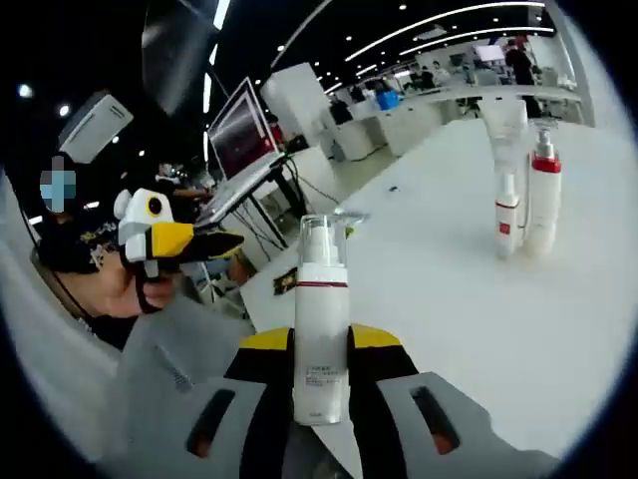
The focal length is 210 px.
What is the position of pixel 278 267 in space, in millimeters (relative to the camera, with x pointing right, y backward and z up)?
(-94, -460, -72)

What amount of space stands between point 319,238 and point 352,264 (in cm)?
25.4

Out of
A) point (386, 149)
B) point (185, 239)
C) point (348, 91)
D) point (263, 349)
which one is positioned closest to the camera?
point (263, 349)

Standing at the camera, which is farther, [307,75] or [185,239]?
[307,75]

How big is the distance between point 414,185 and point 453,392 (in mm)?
489

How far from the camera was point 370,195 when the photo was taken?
0.533 metres

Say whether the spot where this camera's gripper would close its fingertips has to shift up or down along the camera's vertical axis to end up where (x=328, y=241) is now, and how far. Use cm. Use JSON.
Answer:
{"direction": "up", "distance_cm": 5.2}

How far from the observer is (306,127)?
405.8cm

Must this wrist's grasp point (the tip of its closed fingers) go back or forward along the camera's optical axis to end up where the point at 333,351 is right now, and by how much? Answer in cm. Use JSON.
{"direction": "back", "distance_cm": 3.8}

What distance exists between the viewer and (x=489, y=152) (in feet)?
1.334

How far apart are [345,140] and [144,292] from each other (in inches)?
151.87

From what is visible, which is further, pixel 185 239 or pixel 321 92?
pixel 321 92

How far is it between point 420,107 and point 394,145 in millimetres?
778

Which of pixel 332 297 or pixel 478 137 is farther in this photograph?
pixel 478 137

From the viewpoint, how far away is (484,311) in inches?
6.61

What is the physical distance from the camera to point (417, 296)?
239 mm

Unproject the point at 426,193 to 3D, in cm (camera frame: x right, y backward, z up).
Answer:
(22.8, -41.2, 9.3)

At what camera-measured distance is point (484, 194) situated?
30.7 centimetres

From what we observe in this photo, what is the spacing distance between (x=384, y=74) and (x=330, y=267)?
6287mm

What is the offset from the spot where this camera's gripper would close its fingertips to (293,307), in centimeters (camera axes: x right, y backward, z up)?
(-5.6, -20.5, -6.4)

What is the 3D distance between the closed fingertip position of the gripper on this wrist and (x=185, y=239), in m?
0.128

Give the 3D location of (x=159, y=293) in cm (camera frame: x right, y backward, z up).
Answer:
(-19.0, -18.9, -6.9)

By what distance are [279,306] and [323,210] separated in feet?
6.066

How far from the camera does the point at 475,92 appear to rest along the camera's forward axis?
155.9 cm

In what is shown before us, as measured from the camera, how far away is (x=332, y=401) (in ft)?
0.270

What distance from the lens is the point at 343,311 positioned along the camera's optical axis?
99 millimetres

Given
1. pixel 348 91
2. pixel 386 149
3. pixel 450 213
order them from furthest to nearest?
pixel 348 91 → pixel 386 149 → pixel 450 213
